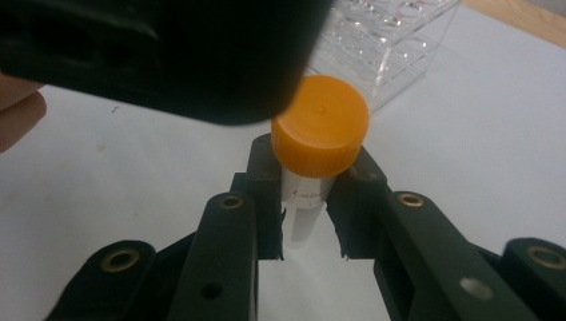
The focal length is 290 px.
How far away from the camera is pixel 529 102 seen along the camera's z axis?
0.811 feet

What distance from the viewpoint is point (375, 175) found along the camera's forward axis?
0.078m

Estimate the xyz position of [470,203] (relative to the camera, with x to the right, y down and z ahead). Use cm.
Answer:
(13.0, 3.0, 19.9)

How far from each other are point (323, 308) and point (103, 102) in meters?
0.243

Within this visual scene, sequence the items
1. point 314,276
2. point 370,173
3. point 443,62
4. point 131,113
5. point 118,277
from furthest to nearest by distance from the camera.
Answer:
1. point 443,62
2. point 131,113
3. point 314,276
4. point 370,173
5. point 118,277

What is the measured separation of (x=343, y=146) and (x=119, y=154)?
0.212m

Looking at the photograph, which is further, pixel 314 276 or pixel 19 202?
pixel 19 202

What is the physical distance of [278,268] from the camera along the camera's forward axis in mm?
178

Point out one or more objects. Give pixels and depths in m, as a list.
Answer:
- orange-capped tube (319, 143): 0.064 m

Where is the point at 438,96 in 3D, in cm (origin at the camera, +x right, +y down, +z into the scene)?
(13.6, -5.5, 25.2)

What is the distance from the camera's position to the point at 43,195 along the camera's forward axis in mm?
205

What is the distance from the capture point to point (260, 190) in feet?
0.254

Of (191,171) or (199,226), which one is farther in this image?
(191,171)

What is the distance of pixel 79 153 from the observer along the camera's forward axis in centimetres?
22.5

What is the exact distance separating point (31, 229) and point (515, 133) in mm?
363

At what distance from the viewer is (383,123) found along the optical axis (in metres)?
0.238

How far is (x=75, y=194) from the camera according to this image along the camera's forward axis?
0.206 meters

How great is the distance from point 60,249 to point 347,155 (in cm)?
20.5
